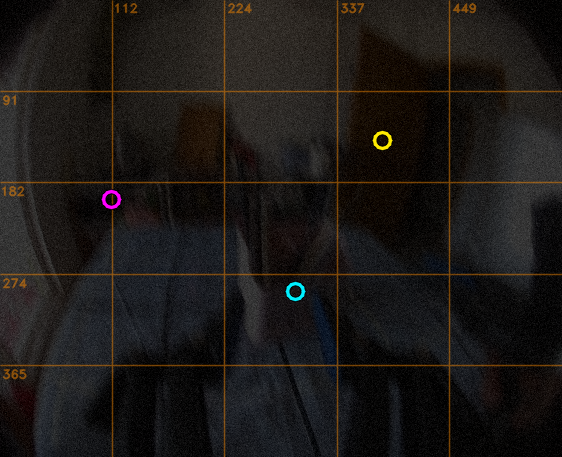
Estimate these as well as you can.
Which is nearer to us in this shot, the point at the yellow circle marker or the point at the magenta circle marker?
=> The point at the magenta circle marker
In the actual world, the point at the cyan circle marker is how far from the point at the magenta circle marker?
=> Approximately 1.36 m
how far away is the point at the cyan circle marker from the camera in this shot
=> Approximately 0.25 m
